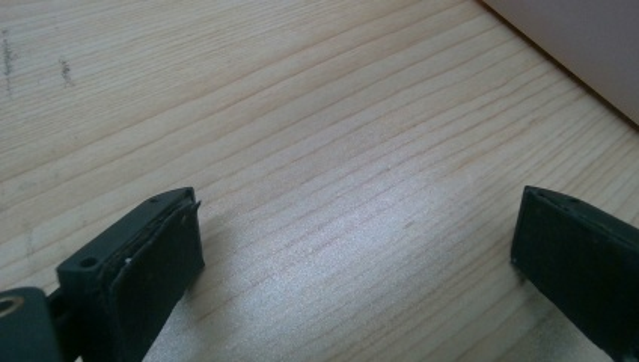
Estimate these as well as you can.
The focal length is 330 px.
Along the viewing direction, how far away is the point at <326, 177>? [cm] Format: JSON -> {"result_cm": 11.5}
Find the distance between the point at <240, 148> and the camera. [cm] Format: JSON -> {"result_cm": 12.0}
Between the point at <326, 177> and the point at <534, 196>, what's the distance? [cm] Format: JSON -> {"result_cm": 6.2}
Which object has the greater depth, the point at <590, 245> or the point at <356, 261>? Format: JSON -> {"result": "point at <356, 261>"}
How far into the scene is the point at <534, 196>, counting from the camera? [cm] Format: JSON -> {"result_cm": 7.7}
